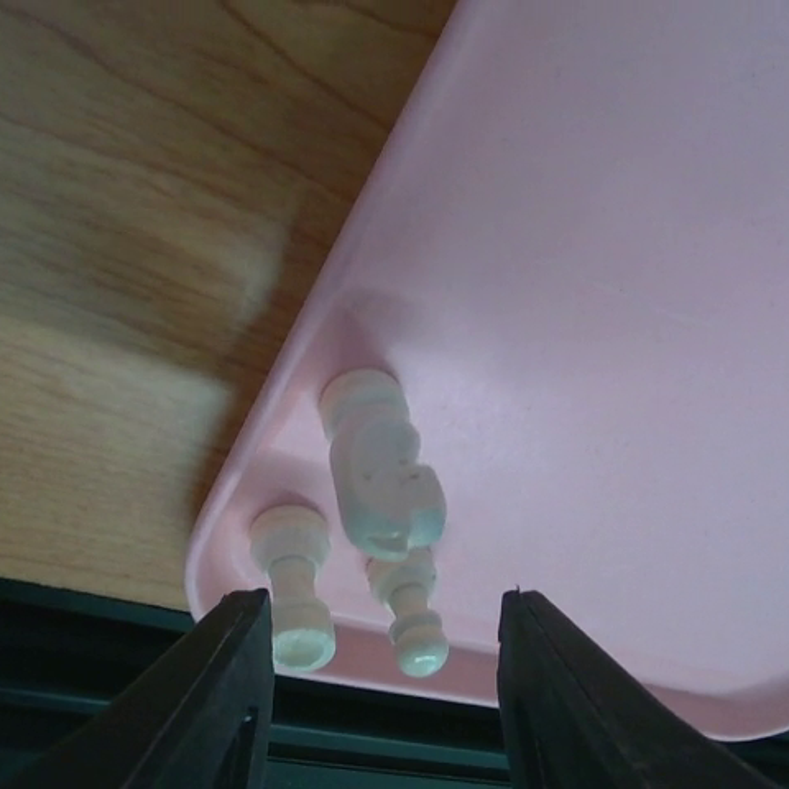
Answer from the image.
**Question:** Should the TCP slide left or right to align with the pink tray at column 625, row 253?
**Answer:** right

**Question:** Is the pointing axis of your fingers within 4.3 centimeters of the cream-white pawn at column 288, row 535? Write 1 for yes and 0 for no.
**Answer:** 1

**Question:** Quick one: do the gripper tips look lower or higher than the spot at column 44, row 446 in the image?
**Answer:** lower

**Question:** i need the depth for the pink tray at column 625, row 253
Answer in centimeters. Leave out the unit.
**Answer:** 12.0

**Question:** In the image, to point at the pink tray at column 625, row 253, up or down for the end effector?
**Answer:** up

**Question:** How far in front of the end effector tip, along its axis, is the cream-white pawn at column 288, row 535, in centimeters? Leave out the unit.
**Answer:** 3.5

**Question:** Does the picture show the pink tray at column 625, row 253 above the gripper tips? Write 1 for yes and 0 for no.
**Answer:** 1

